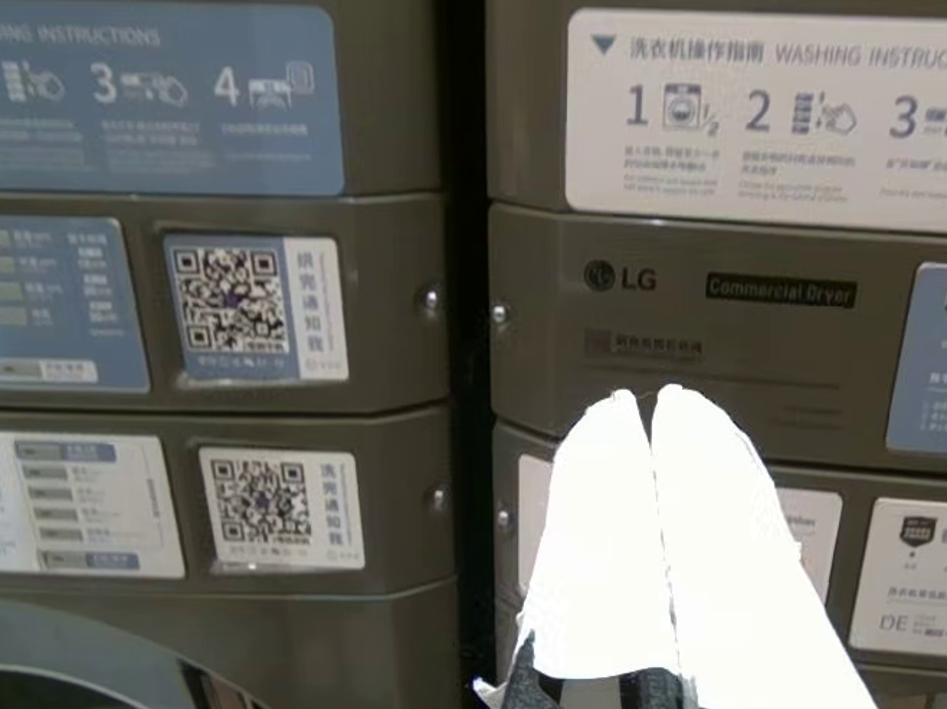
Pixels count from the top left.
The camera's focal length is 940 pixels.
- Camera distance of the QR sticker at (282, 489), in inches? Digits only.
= 23.6
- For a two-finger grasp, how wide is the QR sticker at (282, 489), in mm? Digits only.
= 98
